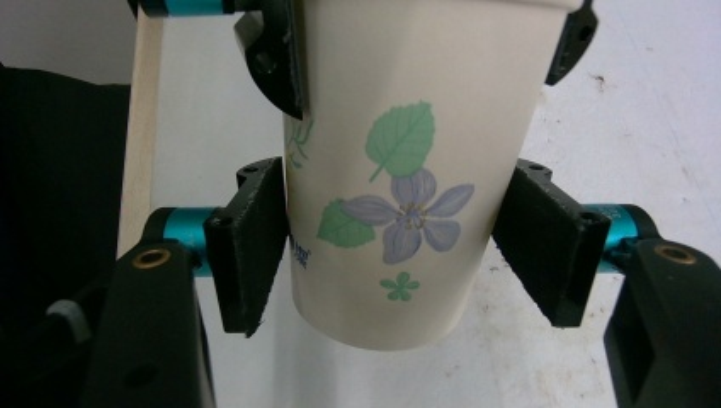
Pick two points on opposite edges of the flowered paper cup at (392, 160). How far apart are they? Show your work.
Real span ≈ 5.2 cm
Endpoints: (286, 143), (507, 180)
Apparent span = √((507 - 286)² + (180 - 143)²) = 224 px
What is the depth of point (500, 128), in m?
0.076
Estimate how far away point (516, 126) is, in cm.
7.9
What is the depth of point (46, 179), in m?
0.240
